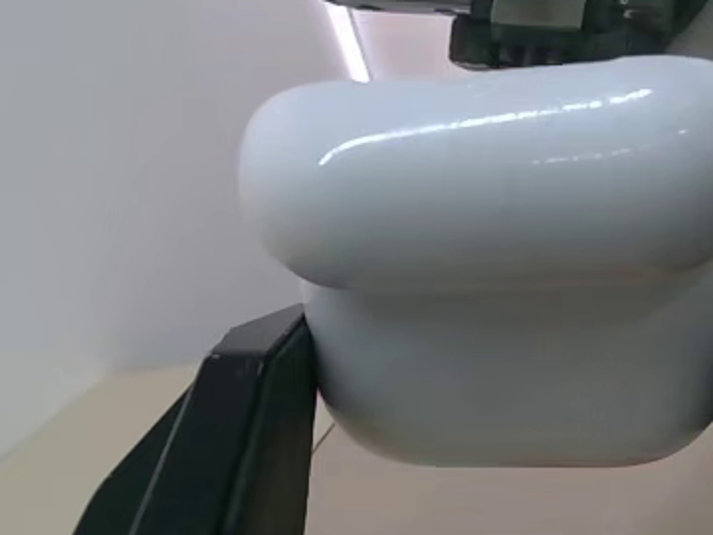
distance camera point (x=642, y=327)
Measure in centimeters.
8.2
Could you estimate how far the case seen at (x=504, y=278) is from the camera? Measure in centimeters.
7.6
If I'm looking through this camera, how far away is point (x=587, y=262)? Measure in centimeters.
7.2
Measure the straight-line distance from the case seen at (x=504, y=278) to point (x=519, y=391). Measure in centimeters.
1.9
